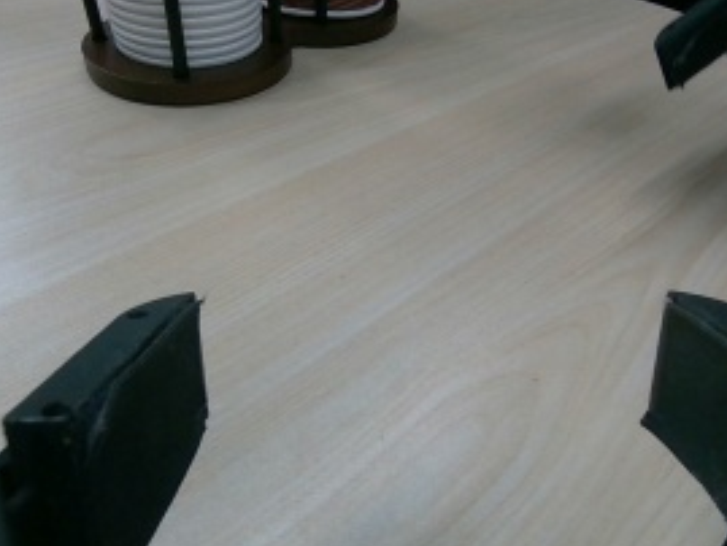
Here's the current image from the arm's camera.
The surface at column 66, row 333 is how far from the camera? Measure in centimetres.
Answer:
About 17.9 centimetres
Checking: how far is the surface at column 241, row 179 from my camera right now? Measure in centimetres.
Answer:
About 24.4 centimetres
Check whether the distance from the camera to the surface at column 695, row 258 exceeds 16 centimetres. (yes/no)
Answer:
Yes
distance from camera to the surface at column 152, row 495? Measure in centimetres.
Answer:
About 8.1 centimetres
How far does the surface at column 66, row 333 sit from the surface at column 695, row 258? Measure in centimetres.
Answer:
About 22.3 centimetres
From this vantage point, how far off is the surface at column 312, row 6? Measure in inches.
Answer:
About 13.3 inches
